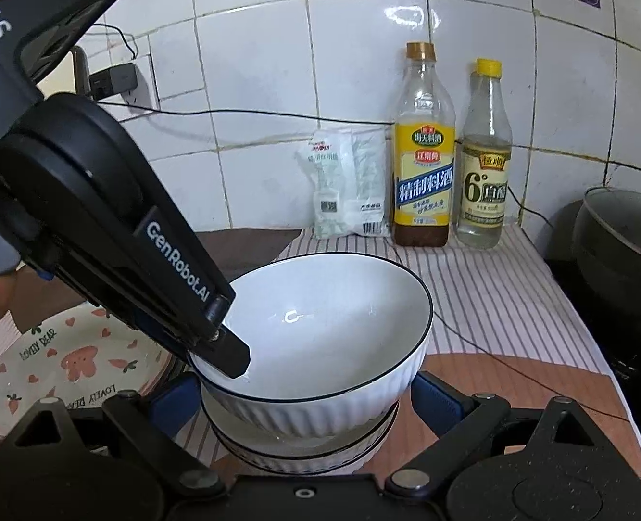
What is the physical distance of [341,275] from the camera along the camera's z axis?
0.196 meters

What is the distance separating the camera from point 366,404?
0.364ft

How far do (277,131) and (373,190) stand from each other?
0.509 feet

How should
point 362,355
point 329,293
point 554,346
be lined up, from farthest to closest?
point 554,346 → point 329,293 → point 362,355

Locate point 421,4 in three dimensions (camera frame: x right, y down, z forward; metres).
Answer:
(0.131, -0.330, 0.361)

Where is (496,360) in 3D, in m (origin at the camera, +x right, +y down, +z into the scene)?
(0.161, 0.087, 0.289)

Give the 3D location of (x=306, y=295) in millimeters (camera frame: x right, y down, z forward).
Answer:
(-8, 19, 198)

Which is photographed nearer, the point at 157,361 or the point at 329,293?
the point at 329,293

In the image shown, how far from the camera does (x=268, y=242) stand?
504mm

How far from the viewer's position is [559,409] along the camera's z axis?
73 mm

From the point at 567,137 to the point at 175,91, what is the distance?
1.881 ft

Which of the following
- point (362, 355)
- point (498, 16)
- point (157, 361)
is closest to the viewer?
point (362, 355)

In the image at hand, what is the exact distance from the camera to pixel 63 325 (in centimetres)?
30.8

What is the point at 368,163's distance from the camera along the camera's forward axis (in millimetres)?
466

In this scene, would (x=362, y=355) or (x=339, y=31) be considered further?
(x=339, y=31)

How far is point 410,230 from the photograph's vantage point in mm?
456

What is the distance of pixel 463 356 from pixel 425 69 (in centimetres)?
31.9

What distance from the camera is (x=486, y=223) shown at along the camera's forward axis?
1.434 ft

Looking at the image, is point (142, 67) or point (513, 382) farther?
point (142, 67)

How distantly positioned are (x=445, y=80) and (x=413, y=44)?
0.081 metres

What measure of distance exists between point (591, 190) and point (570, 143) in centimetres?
9.2

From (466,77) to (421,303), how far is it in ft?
1.294

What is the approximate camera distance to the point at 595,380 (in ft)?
0.819
